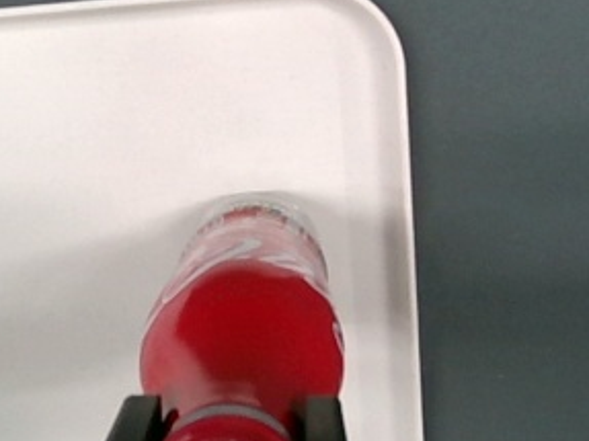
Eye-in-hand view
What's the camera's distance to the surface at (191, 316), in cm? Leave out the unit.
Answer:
18.2
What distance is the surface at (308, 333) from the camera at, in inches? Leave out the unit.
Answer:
7.2
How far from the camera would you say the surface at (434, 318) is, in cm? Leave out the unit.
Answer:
33.4
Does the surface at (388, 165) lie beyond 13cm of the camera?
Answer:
yes
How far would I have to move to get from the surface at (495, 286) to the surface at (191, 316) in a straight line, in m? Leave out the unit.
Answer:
0.183
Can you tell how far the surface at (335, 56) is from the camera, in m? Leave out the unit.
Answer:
0.300
